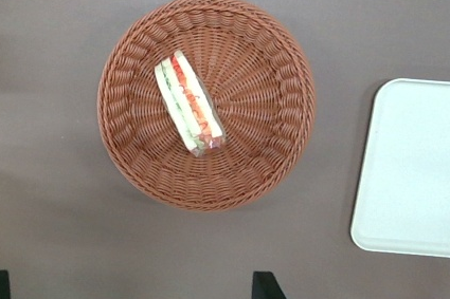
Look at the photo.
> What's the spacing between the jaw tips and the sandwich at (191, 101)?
37.0 centimeters
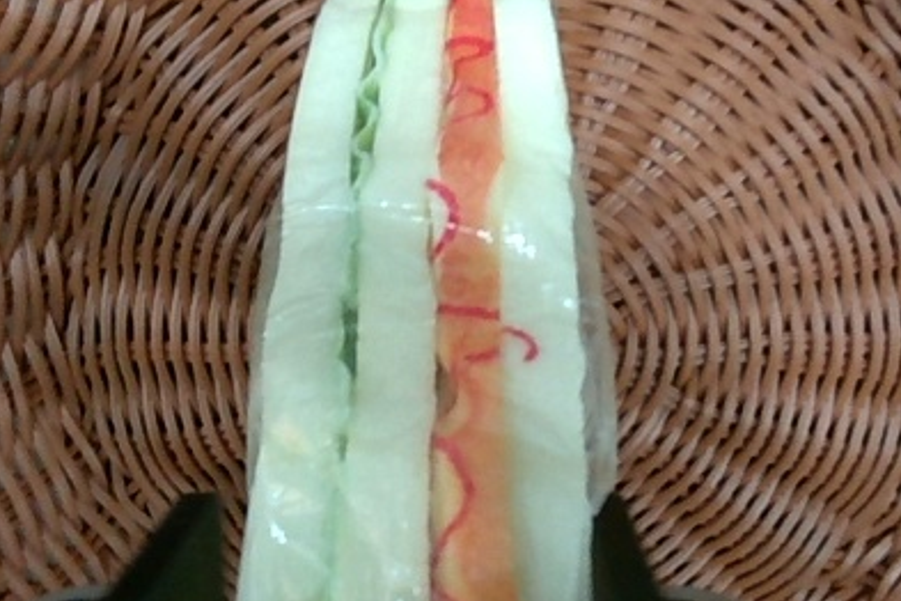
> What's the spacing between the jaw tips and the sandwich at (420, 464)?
5.1 centimeters
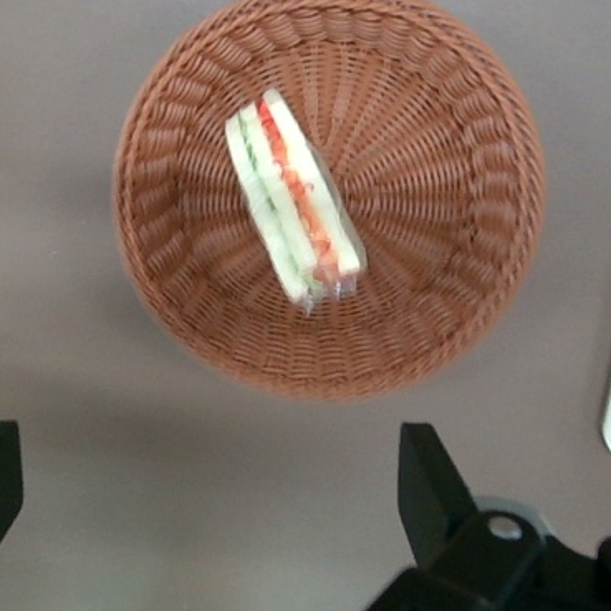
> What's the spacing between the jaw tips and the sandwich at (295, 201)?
24.4 centimeters
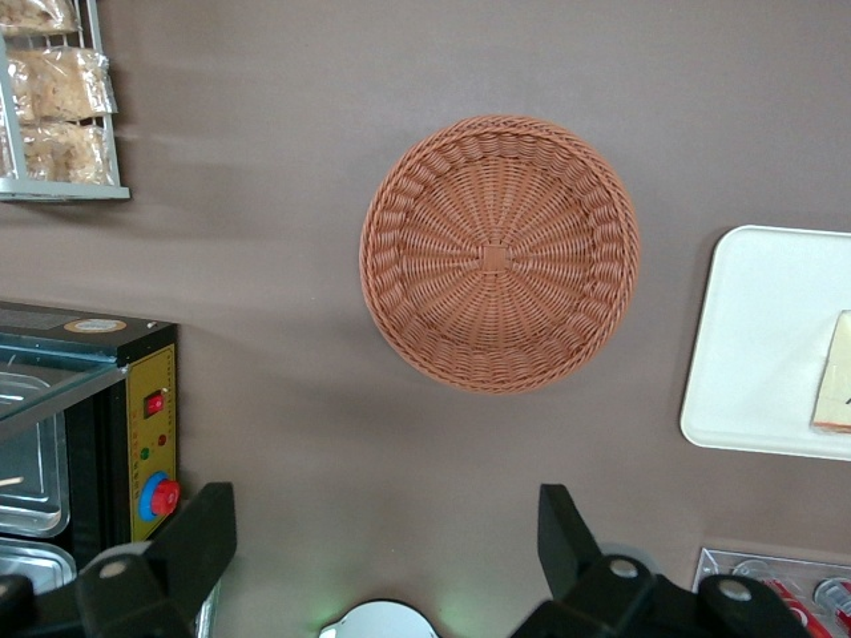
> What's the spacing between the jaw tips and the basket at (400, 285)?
44.3 centimeters
